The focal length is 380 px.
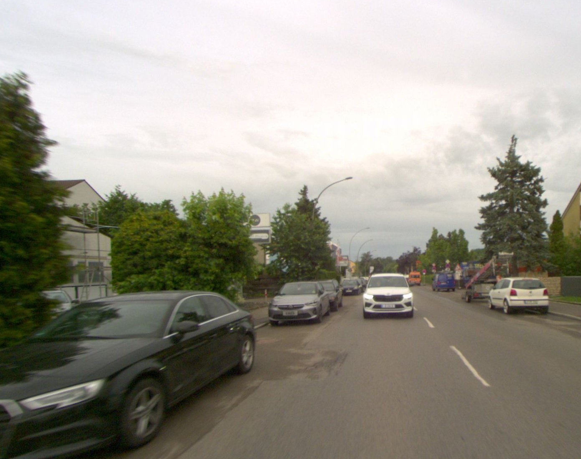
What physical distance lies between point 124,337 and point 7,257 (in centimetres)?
248

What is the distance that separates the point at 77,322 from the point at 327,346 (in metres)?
5.26

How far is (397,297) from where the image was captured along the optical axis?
13.5 meters

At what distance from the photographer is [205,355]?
16.7 ft

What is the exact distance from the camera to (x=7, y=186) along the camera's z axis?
22.9ft

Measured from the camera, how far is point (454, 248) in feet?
193

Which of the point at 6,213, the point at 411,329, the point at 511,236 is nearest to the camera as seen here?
the point at 6,213

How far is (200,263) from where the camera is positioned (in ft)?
46.7

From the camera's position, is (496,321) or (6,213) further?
(496,321)

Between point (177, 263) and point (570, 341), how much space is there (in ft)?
39.8

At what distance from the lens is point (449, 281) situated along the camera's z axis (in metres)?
35.7

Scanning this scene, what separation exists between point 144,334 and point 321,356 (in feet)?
11.6

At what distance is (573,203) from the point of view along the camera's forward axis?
31.3 meters

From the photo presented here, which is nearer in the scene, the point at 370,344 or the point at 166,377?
the point at 166,377

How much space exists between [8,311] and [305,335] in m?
6.24

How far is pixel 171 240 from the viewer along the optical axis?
14247 millimetres

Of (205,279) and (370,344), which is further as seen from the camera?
(205,279)

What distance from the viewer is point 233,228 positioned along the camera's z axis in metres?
14.8

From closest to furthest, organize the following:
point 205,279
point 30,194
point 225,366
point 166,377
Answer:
point 166,377 → point 225,366 → point 30,194 → point 205,279

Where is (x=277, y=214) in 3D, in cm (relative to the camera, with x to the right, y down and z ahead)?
(-62, -114, 3263)

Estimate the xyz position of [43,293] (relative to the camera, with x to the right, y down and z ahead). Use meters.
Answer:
(-3.93, 1.13, 7.42)

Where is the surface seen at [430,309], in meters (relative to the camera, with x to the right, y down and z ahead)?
(6.87, 3.84, 17.22)

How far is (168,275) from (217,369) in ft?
30.1
